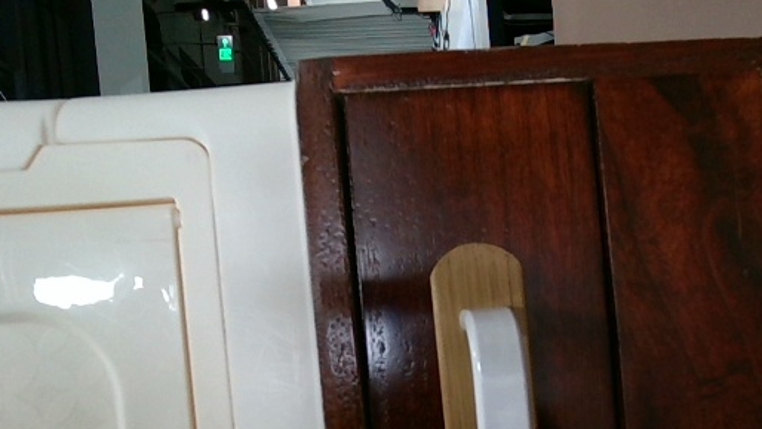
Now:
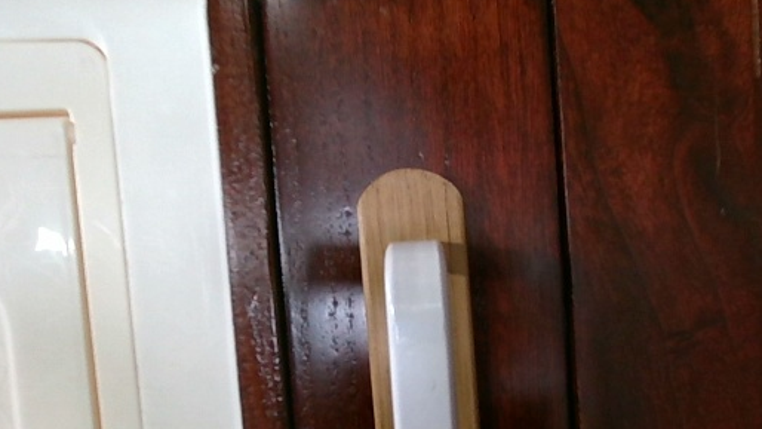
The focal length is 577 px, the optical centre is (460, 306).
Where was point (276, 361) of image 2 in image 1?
[360, 416]
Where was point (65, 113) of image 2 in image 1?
[172, 201]
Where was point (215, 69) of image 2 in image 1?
[304, 160]
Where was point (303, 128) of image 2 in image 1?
[380, 209]
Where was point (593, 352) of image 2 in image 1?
[638, 398]
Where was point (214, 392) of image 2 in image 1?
out of view
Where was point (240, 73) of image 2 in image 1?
[326, 163]
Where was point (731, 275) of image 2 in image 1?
[755, 326]
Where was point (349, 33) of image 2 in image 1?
[420, 127]
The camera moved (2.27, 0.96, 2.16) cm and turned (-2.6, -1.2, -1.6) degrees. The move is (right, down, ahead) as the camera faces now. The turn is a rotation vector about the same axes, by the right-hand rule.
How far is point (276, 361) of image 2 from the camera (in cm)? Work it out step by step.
Same point in image 1: (360, 416)
Lens distortion: small
Without the rotation = (360, 416) rotated by (2.6, 1.2, 1.6) degrees = (370, 386)
Shift in x = 370 − 276 = 94 px
Pixels from centre = 370 − 460 = -90 px
Depth = (focal length × move right − pixels from centre × move ahead) / shift = (577 × 2.27 − (-90) × 2.16) / 94 = (1309.79 − (-194.4)) / 94 = 1504.19 / 94 = 16.0 cm
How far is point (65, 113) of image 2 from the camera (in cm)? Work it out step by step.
Same point in image 1: (172, 201)
Lens distortion: small
Without the rotation = (172, 201) rotated by (2.6, 1.2, 1.6) degrees = (188, 167)
Shift in x = 188 − 65 = 123 px
Pixels from centre = 188 − 460 = -272 px
Depth = (focal length × move right − pixels from centre × move ahead) / shift = (577 × 2.27 − (-272) × 2.16) / 123 = (1309.79 − (-587.52)) / 123 = 1897.31 / 123 = 15.4 cm
